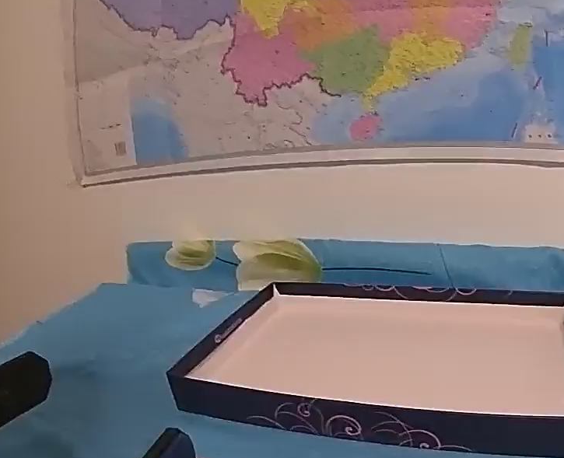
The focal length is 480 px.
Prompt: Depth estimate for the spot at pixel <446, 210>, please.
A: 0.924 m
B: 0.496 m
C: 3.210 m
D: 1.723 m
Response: B

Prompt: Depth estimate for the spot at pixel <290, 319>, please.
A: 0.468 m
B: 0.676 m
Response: A

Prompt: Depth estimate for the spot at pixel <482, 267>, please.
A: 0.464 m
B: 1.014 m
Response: A

